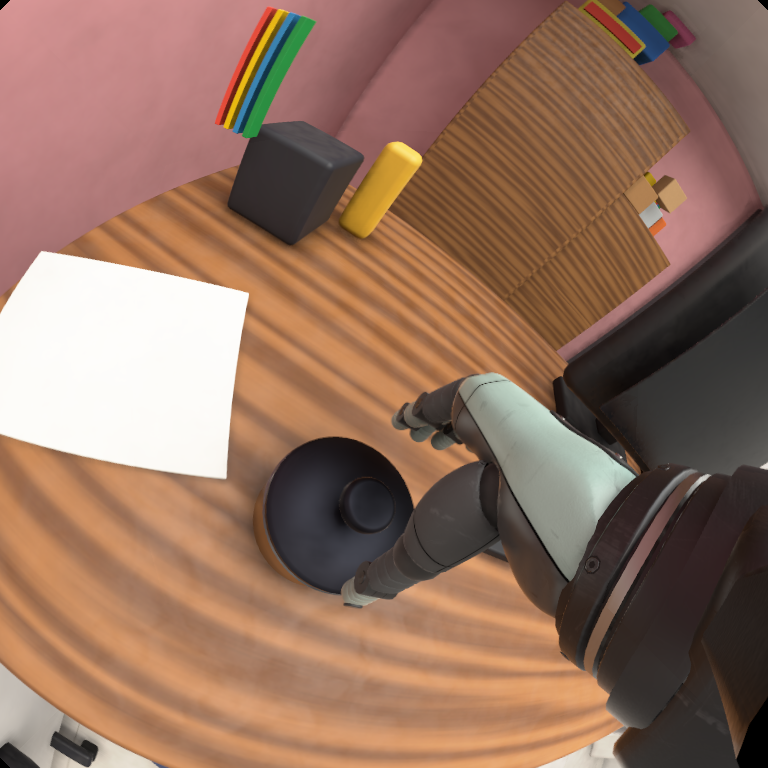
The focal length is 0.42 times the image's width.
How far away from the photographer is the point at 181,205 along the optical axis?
0.345m

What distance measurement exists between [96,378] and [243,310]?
0.170 meters

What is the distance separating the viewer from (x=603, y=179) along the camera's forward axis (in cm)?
112.1

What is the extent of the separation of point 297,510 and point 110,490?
0.153 metres

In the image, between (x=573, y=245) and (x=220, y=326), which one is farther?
(x=573, y=245)

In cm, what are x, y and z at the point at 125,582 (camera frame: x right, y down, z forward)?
(-18.5, 14.2, 14.7)

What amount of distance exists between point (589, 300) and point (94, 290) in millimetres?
2108

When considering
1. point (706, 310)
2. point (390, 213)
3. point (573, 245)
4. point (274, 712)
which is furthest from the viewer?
point (573, 245)

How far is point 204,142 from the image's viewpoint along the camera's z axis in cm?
86.8

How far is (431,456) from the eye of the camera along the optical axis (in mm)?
365

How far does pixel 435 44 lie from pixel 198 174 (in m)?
1.778

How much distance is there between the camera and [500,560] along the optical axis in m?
0.339

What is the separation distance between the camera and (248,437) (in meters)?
0.262

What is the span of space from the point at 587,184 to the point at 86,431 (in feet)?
6.257

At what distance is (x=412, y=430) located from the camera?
0.224 m

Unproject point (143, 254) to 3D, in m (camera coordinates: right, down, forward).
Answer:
(-0.278, -0.150, 0.280)

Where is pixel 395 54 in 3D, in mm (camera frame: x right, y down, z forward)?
(78, -2229, 1369)

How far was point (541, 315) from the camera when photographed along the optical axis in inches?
71.06

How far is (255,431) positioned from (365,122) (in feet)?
8.083

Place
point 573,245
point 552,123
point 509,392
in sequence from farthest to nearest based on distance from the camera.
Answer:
1. point 573,245
2. point 552,123
3. point 509,392

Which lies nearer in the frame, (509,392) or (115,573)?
(509,392)

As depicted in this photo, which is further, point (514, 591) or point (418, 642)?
point (514, 591)

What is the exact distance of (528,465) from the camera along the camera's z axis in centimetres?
7.9
